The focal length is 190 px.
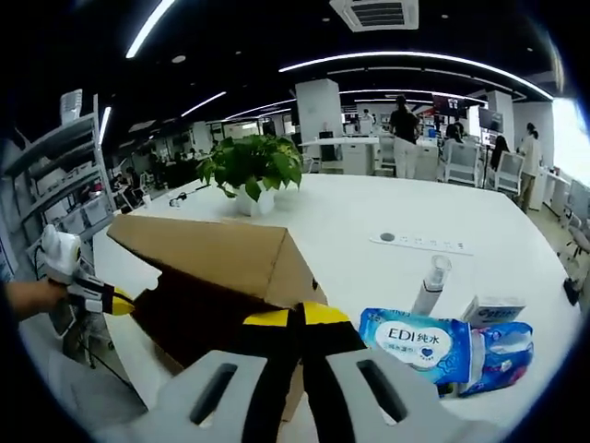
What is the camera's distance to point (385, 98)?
16.505ft

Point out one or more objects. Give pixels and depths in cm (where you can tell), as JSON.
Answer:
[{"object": "blue wet-wipe pack", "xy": [418, 341], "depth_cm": 17.1}, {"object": "power strip", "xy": [418, 242], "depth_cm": 41.8}, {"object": "box", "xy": [213, 258]}, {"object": "potted green plant", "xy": [251, 170], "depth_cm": 58.3}, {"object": "small white carton", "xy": [493, 310]}, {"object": "spray bottle", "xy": [431, 281], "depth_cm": 19.8}]

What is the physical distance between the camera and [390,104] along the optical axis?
16.728ft

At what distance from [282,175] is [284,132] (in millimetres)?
5564

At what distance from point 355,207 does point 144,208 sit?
1.413 metres

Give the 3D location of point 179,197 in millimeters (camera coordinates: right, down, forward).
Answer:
(-726, -124, 1051)

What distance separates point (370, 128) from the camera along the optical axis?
4617 millimetres

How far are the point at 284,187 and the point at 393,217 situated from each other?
559 millimetres

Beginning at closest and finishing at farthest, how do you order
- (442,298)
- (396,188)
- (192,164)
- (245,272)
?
(245,272) → (442,298) → (396,188) → (192,164)

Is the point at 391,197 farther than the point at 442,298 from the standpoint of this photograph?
Yes

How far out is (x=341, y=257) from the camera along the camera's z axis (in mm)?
426

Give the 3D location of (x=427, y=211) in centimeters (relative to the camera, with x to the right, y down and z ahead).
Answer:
(43.8, -2.1, 54.4)

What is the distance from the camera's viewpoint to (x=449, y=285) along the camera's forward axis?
0.276m

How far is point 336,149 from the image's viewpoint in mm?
4597

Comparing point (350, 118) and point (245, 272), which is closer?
point (245, 272)

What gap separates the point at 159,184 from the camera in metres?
4.610

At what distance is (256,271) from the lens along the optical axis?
89mm

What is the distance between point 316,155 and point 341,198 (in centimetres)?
404.9
